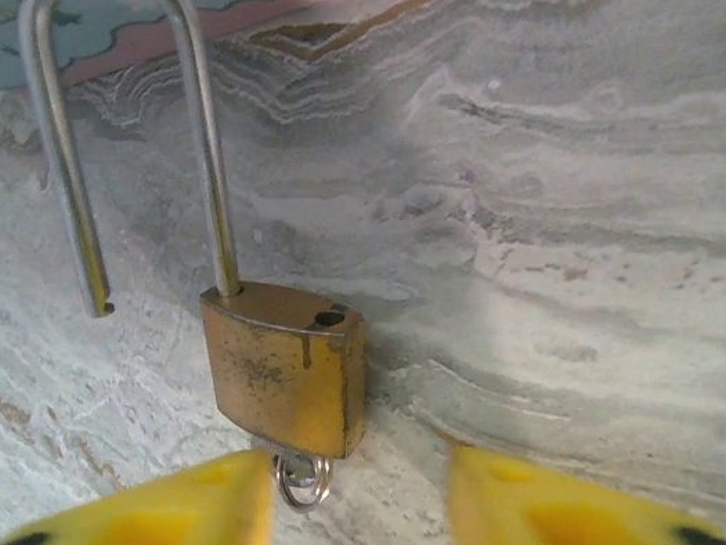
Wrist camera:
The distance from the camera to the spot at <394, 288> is 9.7 cm.
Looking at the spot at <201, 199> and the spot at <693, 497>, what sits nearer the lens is the spot at <693, 497>.
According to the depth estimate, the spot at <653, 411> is 8.0 cm from the camera.
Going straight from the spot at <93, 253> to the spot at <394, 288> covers 5.1 cm.
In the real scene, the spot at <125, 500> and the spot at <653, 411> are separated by 7.5 cm, point to point.
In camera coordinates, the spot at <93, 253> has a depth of 8.7 cm.
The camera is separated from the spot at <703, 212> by 7.5 cm.
